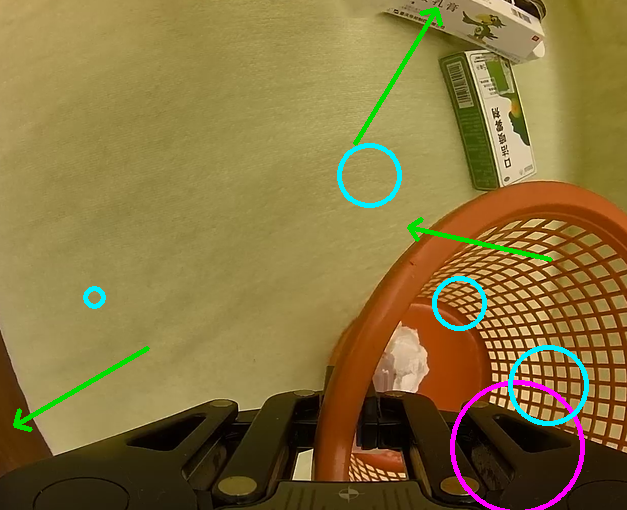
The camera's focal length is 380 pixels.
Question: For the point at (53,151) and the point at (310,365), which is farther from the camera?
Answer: The point at (310,365)

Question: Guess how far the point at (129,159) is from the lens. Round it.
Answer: 19 cm

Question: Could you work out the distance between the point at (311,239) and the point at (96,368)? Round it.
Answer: 16 cm

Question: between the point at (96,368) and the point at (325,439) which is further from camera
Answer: The point at (96,368)

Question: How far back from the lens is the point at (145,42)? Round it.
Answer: 18 cm

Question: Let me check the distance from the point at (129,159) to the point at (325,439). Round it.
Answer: 18 cm

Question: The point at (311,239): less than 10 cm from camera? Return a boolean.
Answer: False

